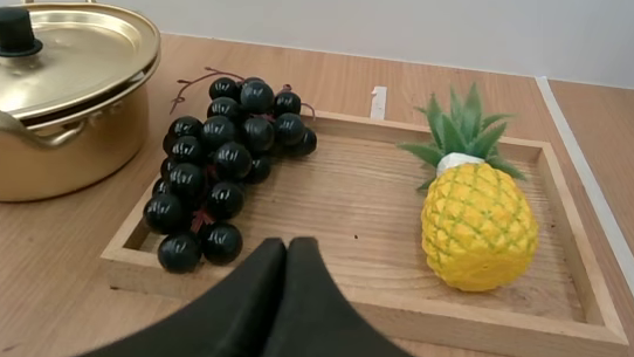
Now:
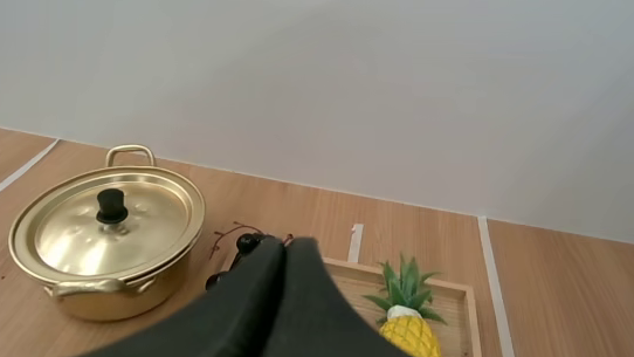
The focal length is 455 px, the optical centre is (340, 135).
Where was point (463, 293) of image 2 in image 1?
[538, 151]
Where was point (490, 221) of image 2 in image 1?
[553, 82]
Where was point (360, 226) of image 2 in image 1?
[383, 89]
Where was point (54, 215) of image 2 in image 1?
out of view
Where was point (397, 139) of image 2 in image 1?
out of view
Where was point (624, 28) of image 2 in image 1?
out of view
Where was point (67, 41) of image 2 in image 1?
out of view
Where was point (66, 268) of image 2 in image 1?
out of view
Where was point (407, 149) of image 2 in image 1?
out of view
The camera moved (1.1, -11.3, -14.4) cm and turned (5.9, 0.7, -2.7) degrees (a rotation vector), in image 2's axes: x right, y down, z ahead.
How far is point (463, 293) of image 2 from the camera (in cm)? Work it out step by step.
In image 1: (538, 151)
Lens distortion: small
Corrected for the turn = (538, 151) rotated by (-5.9, -0.7, 2.7) degrees = (531, 207)
Parallax in y = 207 - 293 = -86 px
Pixels from centre = 207 - 135 = 72 px
Depth = (focal length * move down - pixels from centre * move ahead) / parallax = (455 * (-11.3) - 72 * (-14.4)) / (-86) = (-5141.5 - (-1036.8)) / (-86) = -4104.7 / (-86) = 47.7 cm
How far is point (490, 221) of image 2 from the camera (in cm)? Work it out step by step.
In image 1: (553, 82)
Lens distortion: small
Corrected for the turn = (553, 82) rotated by (-5.9, -0.7, 2.7) degrees = (546, 139)
Parallax in y = 139 - 221 = -82 px
Pixels from centre = 139 - 135 = 4 px
Depth = (focal length * move down - pixels from centre * move ahead) / parallax = (455 * (-11.3) - 4 * (-14.4)) / (-82) = (-5141.5 - (-57.6)) / (-82) = -5083.9 / (-82) = 62.0 cm
